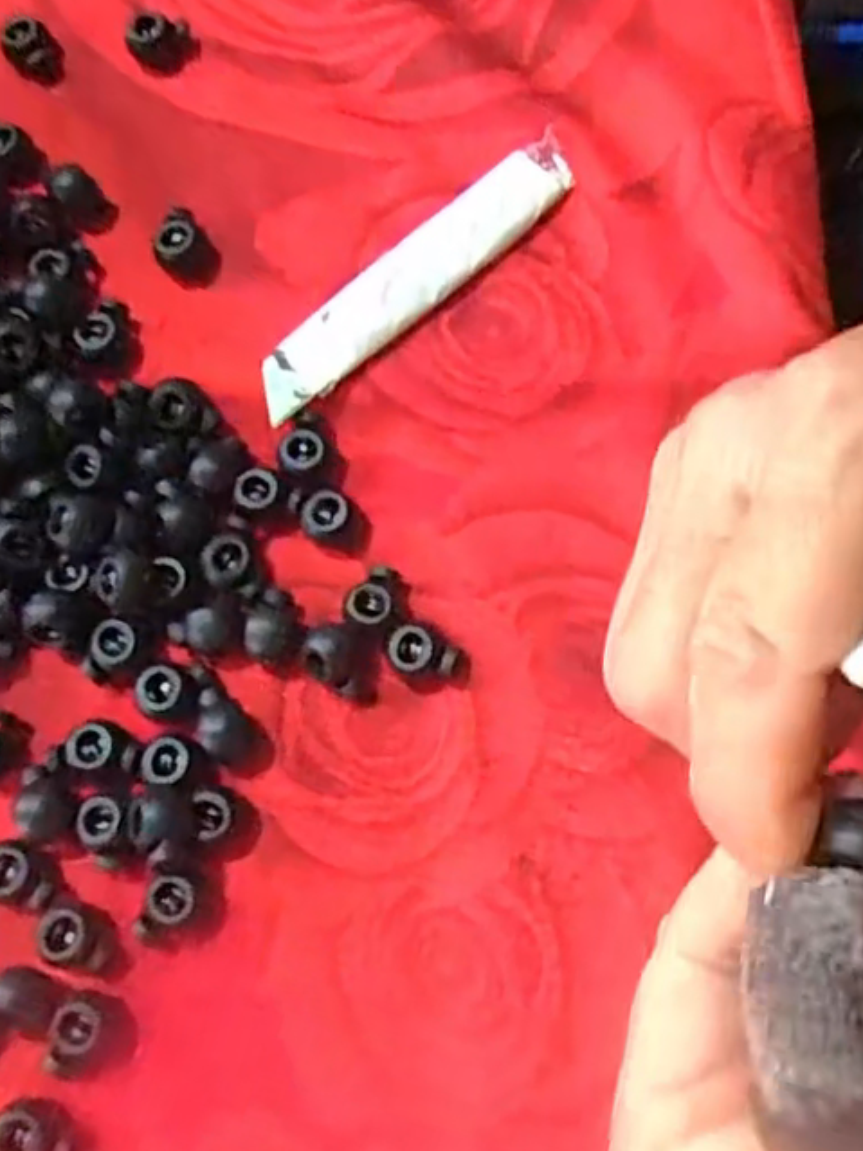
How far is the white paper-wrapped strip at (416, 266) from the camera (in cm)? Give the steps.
Edge pixels: (265, 395), (565, 158)
True size ≈ 10.8 cm
Apparent size = √((565 - 265)² + (395 - 158)²) = 382 px
Focal length ≈ 1090 px
Depth = focal length · true size / apparent size = 1090 · 10.8 / 382 = 30.8 cm
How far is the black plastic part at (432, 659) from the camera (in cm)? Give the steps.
Edge pixels: (384, 654), (466, 655)
True size ≈ 2.1 cm
Apparent size = √((466 - 384)² + (655 - 654)²) = 82 px
Depth = focal length · true size / apparent size = 1090 · 2.1 / 82 = 27.9 cm
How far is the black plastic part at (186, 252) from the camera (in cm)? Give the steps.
Edge pixels: (164, 216), (212, 282)
True size ≈ 2.3 cm
Apparent size = √((212 - 164)² + (282 - 216)²) = 82 px
Depth = focal length · true size / apparent size = 1090 · 2.3 / 82 = 30.6 cm
